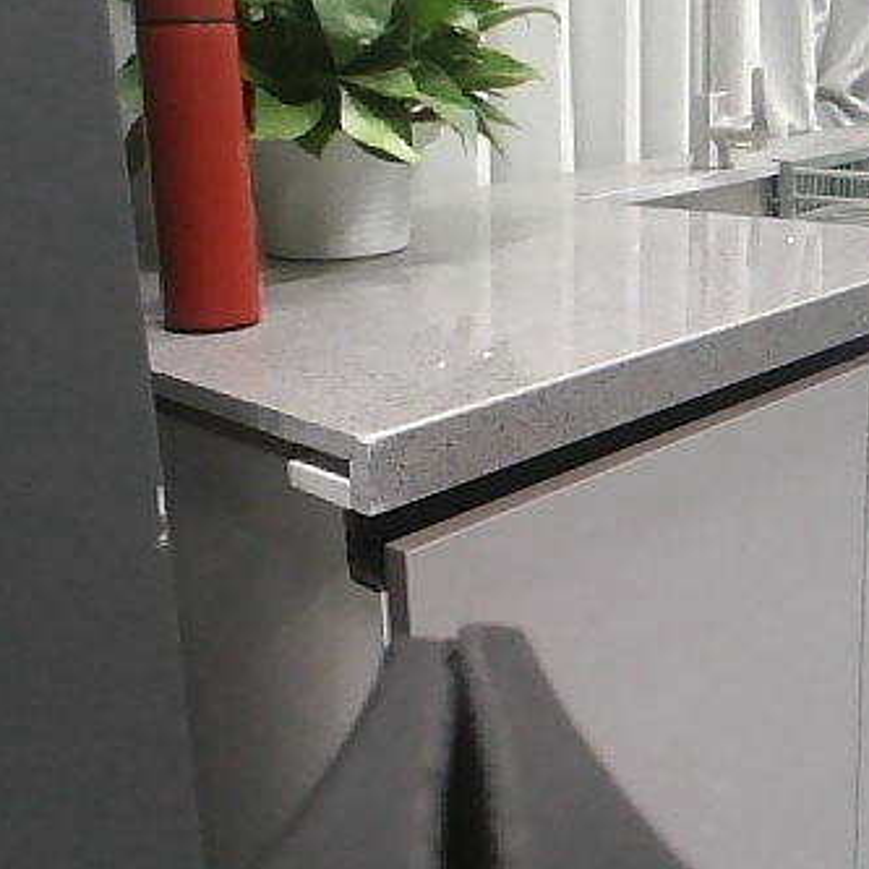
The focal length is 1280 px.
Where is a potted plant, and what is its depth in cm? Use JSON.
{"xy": [322, 24], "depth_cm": 103.7}
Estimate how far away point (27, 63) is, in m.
0.467
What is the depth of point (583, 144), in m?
1.760
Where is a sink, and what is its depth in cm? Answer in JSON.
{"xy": [865, 178], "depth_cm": 179.8}
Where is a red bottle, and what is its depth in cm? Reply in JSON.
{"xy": [197, 152], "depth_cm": 89.6}
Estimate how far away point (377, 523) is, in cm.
73.0
